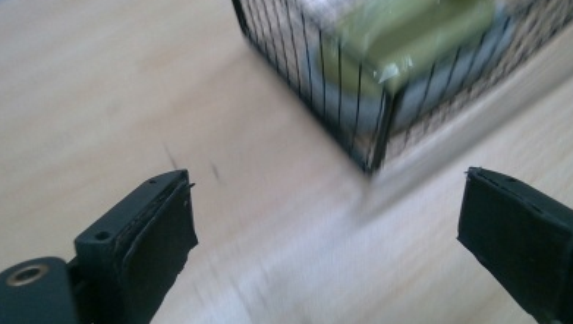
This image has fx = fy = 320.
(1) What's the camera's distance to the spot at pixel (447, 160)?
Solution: 19 centimetres
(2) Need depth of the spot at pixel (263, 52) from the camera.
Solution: 24 centimetres
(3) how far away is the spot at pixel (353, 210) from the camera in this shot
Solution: 18 centimetres
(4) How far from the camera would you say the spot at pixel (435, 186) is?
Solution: 18 centimetres
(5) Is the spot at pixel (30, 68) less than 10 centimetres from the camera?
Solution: no
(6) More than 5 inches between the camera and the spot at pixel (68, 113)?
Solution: yes
